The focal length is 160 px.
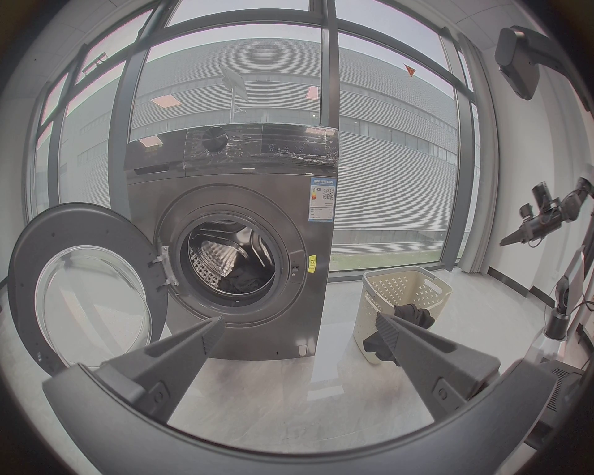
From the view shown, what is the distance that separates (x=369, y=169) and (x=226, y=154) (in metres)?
0.98

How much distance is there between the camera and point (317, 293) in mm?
485

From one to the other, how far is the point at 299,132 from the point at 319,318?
569 millimetres

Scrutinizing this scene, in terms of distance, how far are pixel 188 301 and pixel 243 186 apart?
1.365 feet

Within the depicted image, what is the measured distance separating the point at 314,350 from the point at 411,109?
1.71m

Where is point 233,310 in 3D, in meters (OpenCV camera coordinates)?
(-0.206, 0.236, 0.473)

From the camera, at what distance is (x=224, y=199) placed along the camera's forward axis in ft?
1.22

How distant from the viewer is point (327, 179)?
0.38 meters

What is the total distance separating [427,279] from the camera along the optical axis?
0.64 meters

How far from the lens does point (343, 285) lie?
115.6 cm

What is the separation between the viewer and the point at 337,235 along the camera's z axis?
44.77 inches

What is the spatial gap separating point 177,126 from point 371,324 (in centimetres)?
153.5

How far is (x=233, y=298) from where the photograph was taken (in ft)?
1.72

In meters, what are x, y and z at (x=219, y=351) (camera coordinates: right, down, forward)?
(-0.312, 0.466, 0.529)

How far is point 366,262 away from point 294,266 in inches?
39.33

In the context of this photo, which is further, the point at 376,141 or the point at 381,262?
the point at 381,262

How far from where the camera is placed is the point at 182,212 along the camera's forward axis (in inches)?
14.35

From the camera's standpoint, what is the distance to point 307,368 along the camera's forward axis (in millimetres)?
556

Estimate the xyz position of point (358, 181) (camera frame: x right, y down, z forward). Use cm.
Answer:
(41.5, -37.9, 101.3)

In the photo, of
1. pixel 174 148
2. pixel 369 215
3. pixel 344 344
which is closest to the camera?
pixel 174 148

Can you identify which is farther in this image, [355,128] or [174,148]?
[355,128]

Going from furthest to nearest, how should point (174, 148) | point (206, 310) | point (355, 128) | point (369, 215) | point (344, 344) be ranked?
point (369, 215), point (355, 128), point (344, 344), point (206, 310), point (174, 148)

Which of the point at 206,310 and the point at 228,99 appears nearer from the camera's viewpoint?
the point at 206,310
